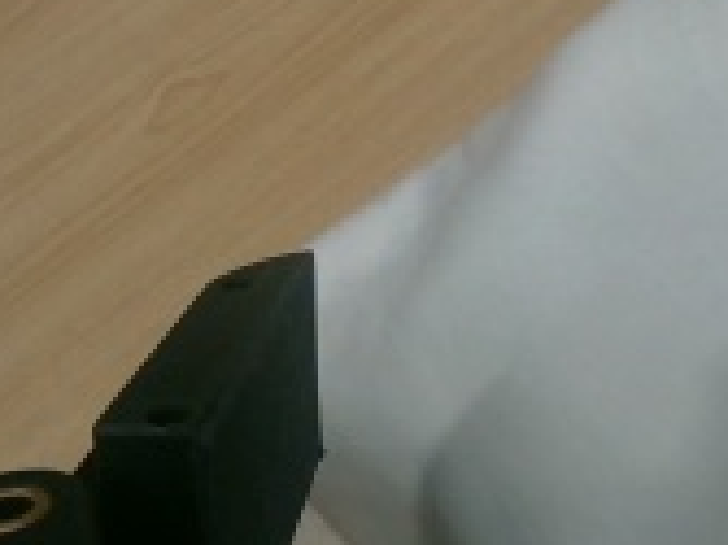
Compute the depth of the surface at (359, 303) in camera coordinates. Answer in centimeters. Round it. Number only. 13
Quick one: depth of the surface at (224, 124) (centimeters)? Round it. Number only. 21
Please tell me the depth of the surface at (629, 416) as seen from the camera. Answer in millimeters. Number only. 105
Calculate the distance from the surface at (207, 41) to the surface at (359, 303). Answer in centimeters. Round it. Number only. 12
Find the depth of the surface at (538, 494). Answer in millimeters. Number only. 118
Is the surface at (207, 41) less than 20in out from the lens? yes
